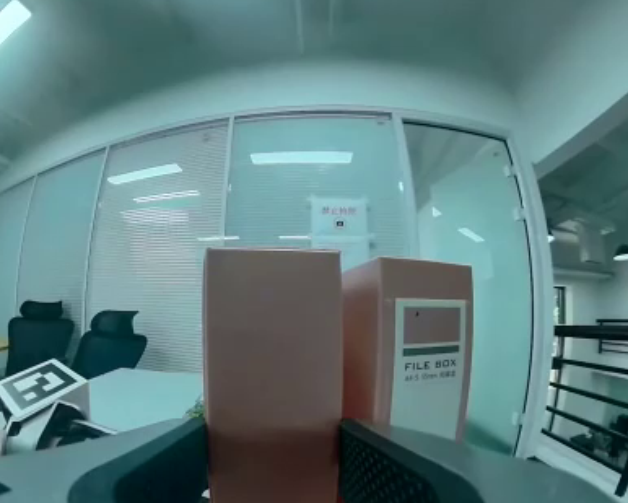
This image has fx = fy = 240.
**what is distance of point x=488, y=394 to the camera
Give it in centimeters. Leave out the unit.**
151.2

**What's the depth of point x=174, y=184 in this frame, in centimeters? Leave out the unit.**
152.0

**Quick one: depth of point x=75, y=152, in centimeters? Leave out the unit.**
163.0

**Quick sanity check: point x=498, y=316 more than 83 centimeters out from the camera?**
Yes

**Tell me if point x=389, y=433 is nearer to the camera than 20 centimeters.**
Yes

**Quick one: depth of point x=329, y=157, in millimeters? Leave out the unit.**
1574

